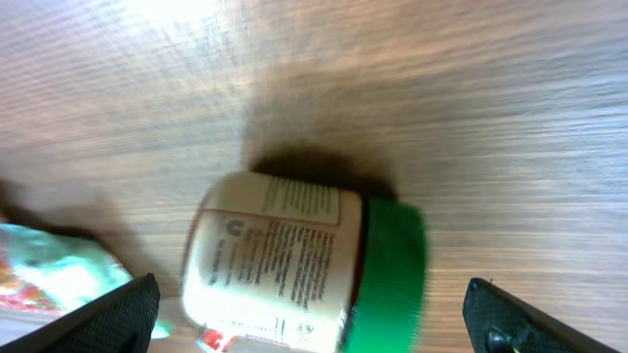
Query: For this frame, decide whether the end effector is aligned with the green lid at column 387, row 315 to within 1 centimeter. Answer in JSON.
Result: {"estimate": false}
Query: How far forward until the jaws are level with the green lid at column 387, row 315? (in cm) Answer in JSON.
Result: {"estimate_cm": 0.8}
